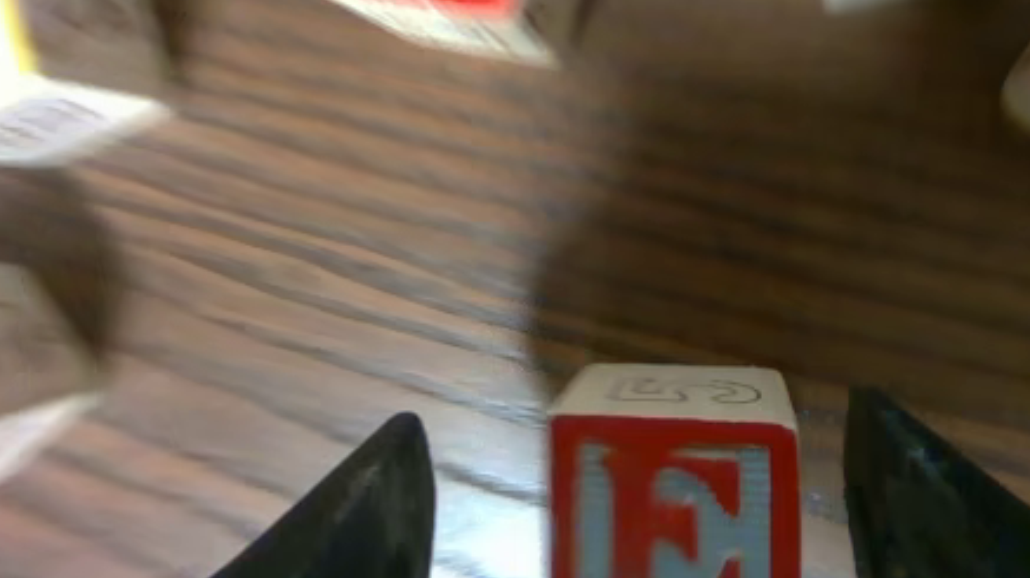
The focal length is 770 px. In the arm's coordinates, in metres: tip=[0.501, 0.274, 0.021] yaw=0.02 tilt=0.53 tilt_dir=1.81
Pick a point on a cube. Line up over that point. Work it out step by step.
Cube: pixel (672, 437)
Going straight down, the gripper lands at: (612, 470)
Gap right in the picture ≈ 0.008 m
Gap up in the picture ≈ 0.006 m
Picture right, in the arm's axes = (cos(yaw), sin(yaw)) = (cos(0.02), sin(0.02)) = (1.000, 0.020)
Picture up, in the arm's axes = (-sin(yaw), cos(yaw)) = (-0.020, 1.000)
Move = gap right × picture right + gap up × picture up = 0.008 × (1.000, 0.020) + 0.006 × (-0.020, 1.000) = (0.008, 0.006) m
Goal = tip + move = (0.501, 0.274) + (0.008, 0.006) = (0.509, 0.280) m
Distance to move = √(0.008² + 0.006²) = 0.010 m
Lined up before the move (within 0.02 m)? 0.010 < 0.02, so yes
